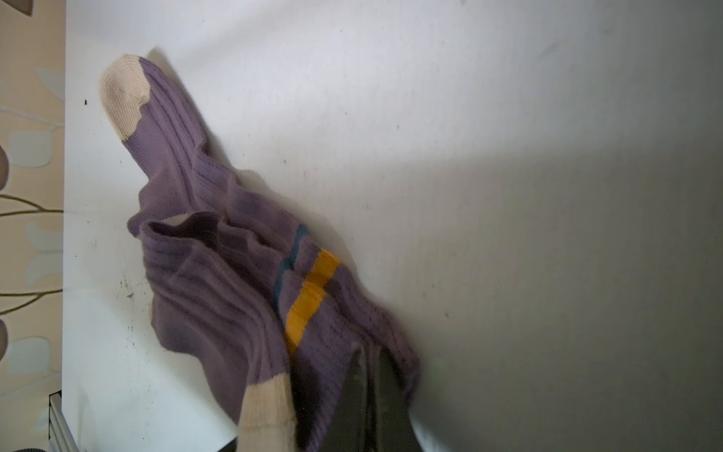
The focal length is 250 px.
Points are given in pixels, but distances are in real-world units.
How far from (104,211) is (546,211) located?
431 millimetres

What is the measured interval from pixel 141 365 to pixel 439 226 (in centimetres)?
30.6

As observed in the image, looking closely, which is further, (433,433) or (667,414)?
(433,433)

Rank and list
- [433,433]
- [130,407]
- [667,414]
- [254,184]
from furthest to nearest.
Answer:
[130,407]
[254,184]
[433,433]
[667,414]

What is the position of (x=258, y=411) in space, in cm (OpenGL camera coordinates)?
(-4.5, -7.1, -10.0)

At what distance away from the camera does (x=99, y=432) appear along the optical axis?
1.004ft

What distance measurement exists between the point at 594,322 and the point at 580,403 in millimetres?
22

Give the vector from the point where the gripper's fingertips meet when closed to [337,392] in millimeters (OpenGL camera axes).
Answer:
(-12, -14, -6)

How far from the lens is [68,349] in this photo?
0.391 meters

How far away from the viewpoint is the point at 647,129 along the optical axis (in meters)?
0.061

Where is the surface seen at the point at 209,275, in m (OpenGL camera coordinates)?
(-0.080, -0.026, -0.126)

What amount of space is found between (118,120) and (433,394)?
29.2 centimetres

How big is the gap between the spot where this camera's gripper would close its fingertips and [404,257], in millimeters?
40

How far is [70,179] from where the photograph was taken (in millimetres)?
394

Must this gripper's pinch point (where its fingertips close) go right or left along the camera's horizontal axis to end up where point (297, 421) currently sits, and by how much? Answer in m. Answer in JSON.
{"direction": "left", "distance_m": 0.028}

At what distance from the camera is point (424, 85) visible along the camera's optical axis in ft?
0.292

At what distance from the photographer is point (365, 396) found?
0.229 feet

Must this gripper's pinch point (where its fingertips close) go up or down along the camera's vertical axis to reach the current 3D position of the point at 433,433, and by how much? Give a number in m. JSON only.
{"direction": "down", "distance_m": 0.022}

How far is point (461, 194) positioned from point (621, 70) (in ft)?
0.156

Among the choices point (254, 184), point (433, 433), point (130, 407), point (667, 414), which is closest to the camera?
point (667, 414)

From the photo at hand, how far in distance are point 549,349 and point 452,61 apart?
8.9 centimetres

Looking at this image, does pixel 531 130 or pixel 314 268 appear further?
pixel 314 268

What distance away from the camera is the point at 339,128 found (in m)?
0.108

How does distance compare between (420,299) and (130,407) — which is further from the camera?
(130,407)

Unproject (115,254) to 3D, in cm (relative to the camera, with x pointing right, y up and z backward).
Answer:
(-28.2, -3.6, -27.9)

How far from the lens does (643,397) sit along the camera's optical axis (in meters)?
0.063

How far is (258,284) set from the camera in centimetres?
12.4
